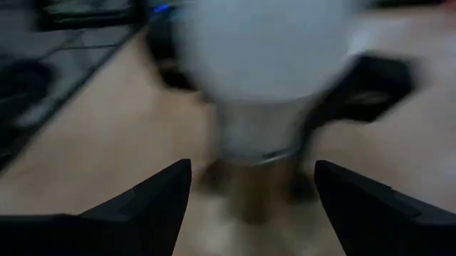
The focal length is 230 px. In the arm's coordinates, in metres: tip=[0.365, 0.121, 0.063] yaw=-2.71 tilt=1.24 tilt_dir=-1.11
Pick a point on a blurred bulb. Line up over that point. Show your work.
Blurred bulb: pixel (263, 64)
Where the gripper would land: (251, 167)
Error right in the picture: about 0.004 m
Error up in the picture: about -0.005 m, after correcting for the viewing angle (in raw pixels, the point is above the landing spot)
Picture right, in the arm's axes = (cos(yaw), sin(yaw)) = (cos(-2.71), sin(-2.71)) = (-0.908, -0.418)
Picture up, in the arm's axes = (-sin(yaw), cos(yaw)) = (0.418, -0.908)
Move = error right * picture right + error up * picture up = 0.004 * (-0.908, -0.418) + (-0.005) * (0.418, -0.908) = (-0.006, 0.003) m
Target = tip + move = (0.365, 0.121) + (-0.006, 0.003) = (0.359, 0.124) m
Distance to move = sqrt((-0.006)^2 + 0.003^2) = 0.007 m
Lined up before moving (within 0.02 m)? 0.007 < 0.02, so yes
